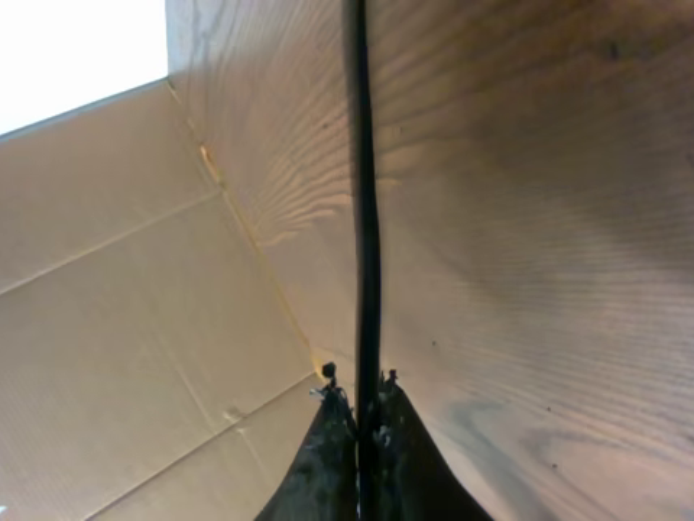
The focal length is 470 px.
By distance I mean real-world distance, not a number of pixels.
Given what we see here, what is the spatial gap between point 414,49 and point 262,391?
729 mm

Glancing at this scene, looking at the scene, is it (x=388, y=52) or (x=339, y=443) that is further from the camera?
(x=388, y=52)

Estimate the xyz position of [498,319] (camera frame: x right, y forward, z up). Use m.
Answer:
(0.095, 0.292, -0.037)

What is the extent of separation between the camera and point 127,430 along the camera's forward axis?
2.525ft

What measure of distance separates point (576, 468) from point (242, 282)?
0.650 meters

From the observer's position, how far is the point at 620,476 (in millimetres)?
262

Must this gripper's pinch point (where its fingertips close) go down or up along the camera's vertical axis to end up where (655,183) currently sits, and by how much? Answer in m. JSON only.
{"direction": "up", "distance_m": 0.062}

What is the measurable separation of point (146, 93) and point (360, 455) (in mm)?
876

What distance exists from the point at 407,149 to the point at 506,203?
7.8 centimetres

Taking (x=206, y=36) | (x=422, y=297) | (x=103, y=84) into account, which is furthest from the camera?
(x=103, y=84)

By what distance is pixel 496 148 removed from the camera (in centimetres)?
22.2

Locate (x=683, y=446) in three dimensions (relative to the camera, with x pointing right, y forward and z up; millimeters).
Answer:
(154, 212, -85)

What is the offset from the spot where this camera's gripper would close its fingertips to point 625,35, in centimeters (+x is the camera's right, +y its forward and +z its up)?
(8.9, 5.3, 10.7)

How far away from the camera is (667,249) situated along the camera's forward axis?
0.563ft

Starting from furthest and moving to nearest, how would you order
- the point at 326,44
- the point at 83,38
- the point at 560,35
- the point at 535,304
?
the point at 83,38
the point at 326,44
the point at 535,304
the point at 560,35

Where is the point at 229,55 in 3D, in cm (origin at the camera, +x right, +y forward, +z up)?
(-12.2, 48.4, 21.2)

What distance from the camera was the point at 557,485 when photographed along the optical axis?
331mm

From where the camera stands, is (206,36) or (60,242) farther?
(60,242)

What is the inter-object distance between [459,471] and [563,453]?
222mm

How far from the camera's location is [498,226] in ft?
0.814

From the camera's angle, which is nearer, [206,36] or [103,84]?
[206,36]

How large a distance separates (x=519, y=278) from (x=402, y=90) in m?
0.123

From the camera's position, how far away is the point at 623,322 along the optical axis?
0.676 ft

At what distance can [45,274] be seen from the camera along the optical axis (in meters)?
0.741

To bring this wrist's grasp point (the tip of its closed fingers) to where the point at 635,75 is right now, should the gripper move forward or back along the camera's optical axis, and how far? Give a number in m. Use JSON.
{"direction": "forward", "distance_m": 0.057}

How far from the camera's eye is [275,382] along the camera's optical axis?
2.825 feet

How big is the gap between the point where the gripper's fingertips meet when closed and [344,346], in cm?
56.5
